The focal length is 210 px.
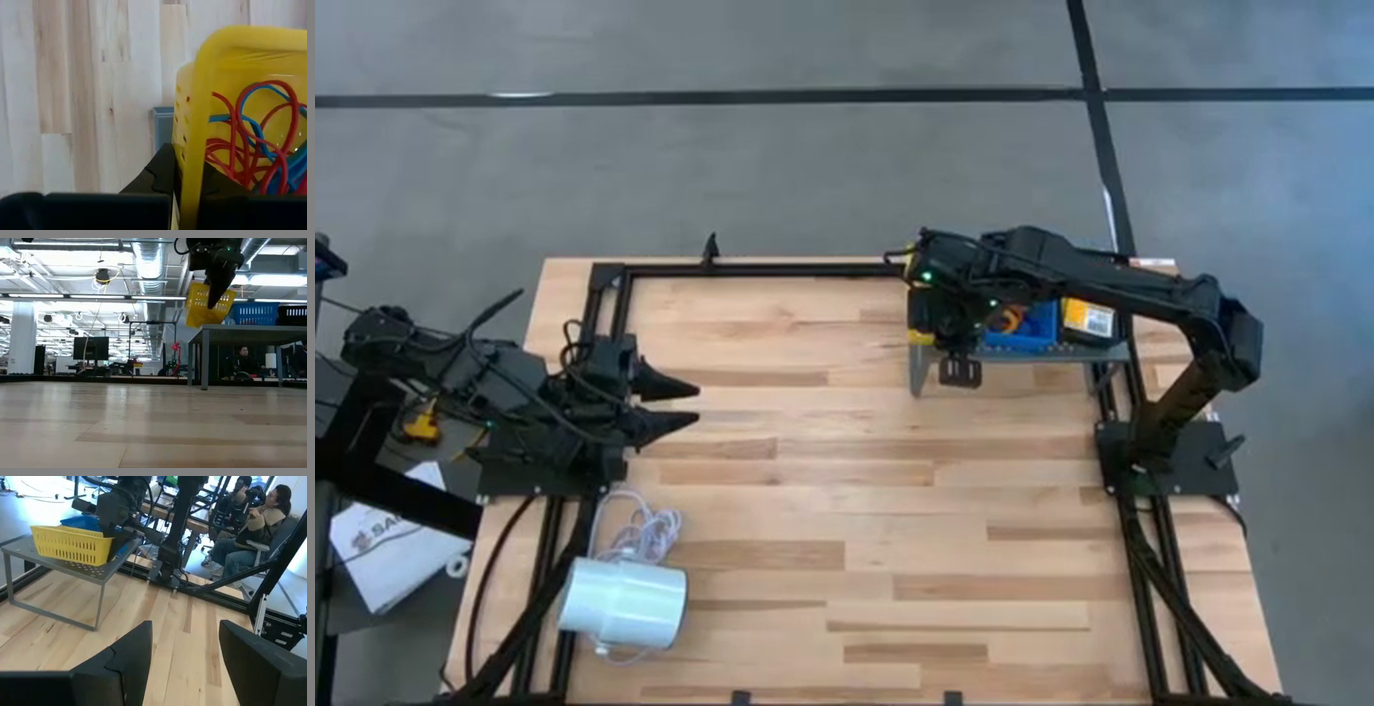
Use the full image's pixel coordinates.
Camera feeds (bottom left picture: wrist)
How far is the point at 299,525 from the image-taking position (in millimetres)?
587

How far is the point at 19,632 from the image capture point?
479 millimetres

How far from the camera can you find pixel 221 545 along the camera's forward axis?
2.596 meters

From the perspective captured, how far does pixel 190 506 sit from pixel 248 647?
62.8 centimetres

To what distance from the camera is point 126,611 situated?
62.5 cm

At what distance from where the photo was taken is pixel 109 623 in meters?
0.570

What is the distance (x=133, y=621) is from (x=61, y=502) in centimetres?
425.4

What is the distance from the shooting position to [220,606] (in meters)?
0.783

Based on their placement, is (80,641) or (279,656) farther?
(80,641)

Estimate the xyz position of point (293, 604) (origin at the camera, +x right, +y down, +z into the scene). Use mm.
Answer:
(2047, 200, 2846)

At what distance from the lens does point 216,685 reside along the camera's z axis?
481 mm

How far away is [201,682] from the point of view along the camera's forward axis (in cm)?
48.1

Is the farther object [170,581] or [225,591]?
[225,591]

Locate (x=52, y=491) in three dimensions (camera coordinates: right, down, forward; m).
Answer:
(-1.948, -1.922, 4.147)

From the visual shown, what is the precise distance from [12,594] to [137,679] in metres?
0.585

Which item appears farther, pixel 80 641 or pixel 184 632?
pixel 184 632

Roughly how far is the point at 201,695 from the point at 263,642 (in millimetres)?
439
